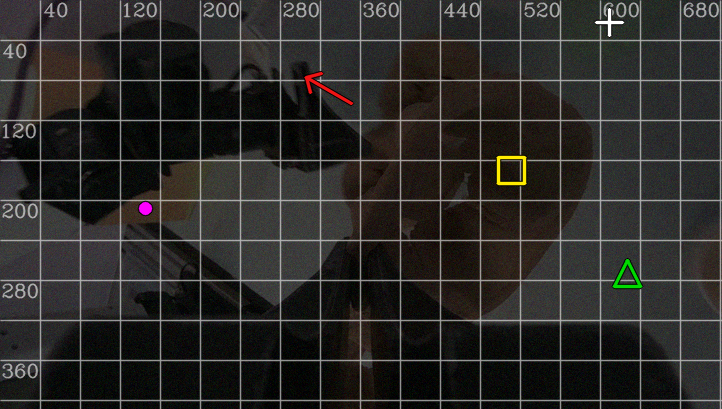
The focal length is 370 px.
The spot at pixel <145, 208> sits 60 cm from the camera.
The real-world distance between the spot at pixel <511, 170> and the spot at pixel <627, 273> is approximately 29 cm.
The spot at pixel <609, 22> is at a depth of 37 cm.
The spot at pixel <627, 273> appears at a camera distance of 36 cm.
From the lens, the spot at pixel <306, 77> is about 33 cm away.
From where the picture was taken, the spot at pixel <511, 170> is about 16 cm away.
